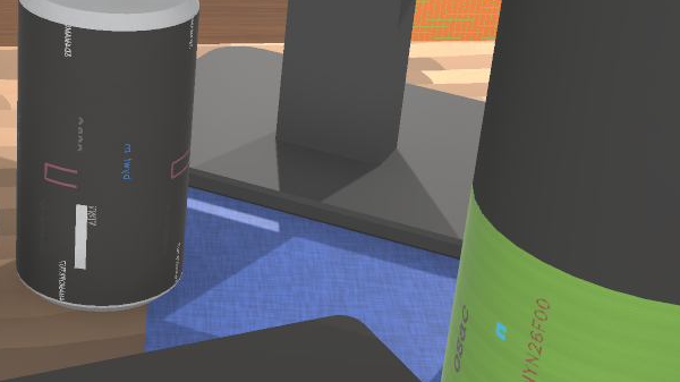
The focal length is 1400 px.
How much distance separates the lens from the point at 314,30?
2.164ft

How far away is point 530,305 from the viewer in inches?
11.56

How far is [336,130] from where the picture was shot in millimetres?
676

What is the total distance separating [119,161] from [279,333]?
3.47 inches

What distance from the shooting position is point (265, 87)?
750 millimetres

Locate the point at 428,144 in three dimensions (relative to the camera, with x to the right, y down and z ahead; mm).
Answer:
(45, -23, 704)

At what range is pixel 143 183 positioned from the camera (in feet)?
1.72

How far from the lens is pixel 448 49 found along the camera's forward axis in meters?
0.87

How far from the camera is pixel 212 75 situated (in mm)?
758

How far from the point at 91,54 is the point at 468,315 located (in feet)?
0.75

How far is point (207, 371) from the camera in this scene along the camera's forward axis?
0.50m

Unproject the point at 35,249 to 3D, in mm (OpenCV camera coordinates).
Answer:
(-116, 22, 540)

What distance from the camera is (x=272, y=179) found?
2.125 ft

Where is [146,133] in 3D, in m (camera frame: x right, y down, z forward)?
(-0.071, -0.021, 0.517)
